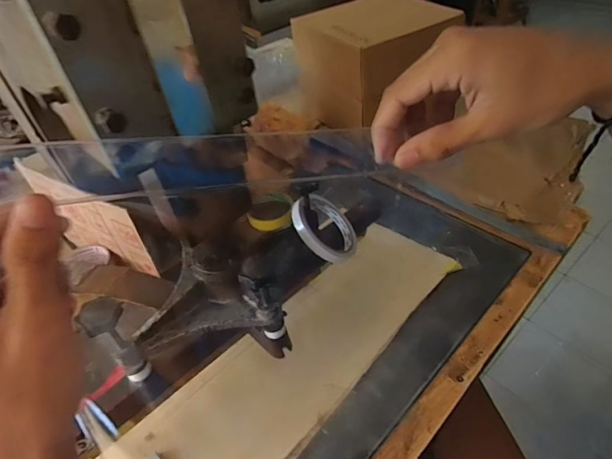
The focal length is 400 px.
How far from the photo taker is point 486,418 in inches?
25.17

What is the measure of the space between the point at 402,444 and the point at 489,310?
0.211 metres

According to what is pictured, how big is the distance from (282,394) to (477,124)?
376 millimetres

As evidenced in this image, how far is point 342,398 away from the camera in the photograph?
45.2 cm

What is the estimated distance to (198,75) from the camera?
0.265 metres

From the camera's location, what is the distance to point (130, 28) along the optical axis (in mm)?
231

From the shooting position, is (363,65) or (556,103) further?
(363,65)

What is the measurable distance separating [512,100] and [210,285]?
0.998 ft

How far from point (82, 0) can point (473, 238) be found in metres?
0.562

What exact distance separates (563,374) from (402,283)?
121.9 centimetres

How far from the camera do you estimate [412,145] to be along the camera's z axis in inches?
9.47

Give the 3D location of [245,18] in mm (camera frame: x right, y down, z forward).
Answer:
(-384, -1352, 2565)

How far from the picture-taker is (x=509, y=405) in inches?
52.37

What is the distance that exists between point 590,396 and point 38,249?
5.522 ft

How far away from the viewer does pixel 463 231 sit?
617mm

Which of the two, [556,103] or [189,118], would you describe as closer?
[556,103]

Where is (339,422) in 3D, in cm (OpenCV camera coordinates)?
(3.7, 21.3, 43.3)

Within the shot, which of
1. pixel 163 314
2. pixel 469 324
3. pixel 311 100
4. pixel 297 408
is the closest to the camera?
pixel 163 314

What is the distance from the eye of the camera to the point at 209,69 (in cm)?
28.0

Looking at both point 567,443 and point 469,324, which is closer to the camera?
point 469,324

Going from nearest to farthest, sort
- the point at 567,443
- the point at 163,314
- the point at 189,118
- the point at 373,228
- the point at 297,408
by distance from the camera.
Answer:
the point at 189,118
the point at 163,314
the point at 297,408
the point at 373,228
the point at 567,443

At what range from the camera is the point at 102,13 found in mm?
219

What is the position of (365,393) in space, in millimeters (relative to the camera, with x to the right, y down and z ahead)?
(69, 190, 455)
